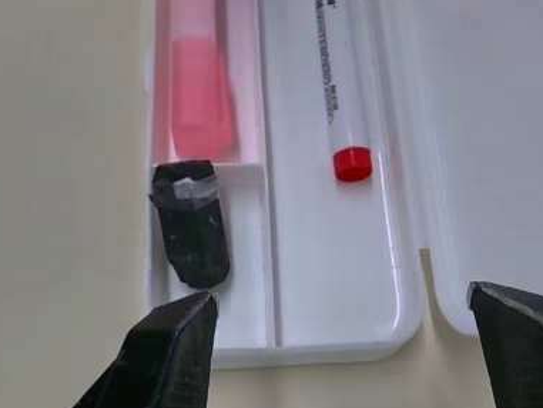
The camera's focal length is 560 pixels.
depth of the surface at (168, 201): 16.9 centimeters.
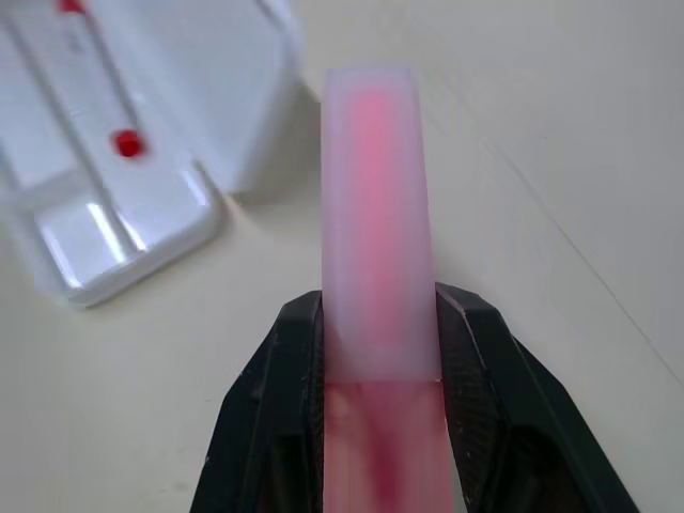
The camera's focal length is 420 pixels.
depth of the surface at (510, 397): 6.0 centimeters.
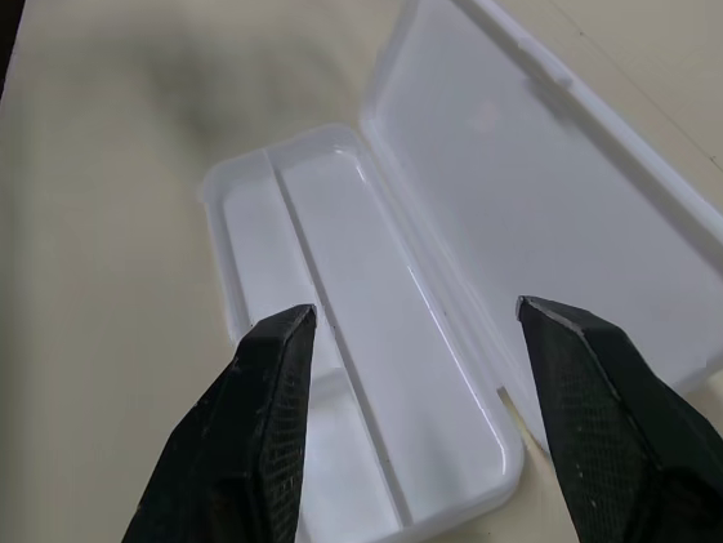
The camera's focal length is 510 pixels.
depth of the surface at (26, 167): 31.0 centimeters.
